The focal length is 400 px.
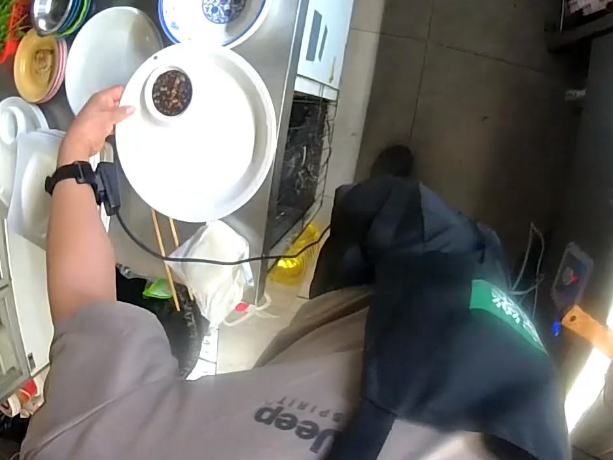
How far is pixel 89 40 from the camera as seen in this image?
1.984 ft

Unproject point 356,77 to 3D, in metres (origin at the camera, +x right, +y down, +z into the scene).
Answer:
(0.173, -0.526, 1.321)

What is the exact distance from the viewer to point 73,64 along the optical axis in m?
0.618

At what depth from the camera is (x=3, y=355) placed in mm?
1521

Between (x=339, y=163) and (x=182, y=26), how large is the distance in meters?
0.914

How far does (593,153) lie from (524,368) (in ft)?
2.545

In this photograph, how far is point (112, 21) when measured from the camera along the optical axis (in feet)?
1.932

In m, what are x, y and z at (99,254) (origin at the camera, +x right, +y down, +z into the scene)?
(-0.223, 0.029, 0.393)

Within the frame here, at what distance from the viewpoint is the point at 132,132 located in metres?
0.540

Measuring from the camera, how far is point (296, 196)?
1.250 metres

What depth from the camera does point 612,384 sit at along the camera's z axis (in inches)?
26.17

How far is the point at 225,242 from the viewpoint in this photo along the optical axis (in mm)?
633

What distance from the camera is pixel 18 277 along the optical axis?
1479 millimetres

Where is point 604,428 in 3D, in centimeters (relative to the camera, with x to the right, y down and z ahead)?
(71.4, 50.0, 69.0)
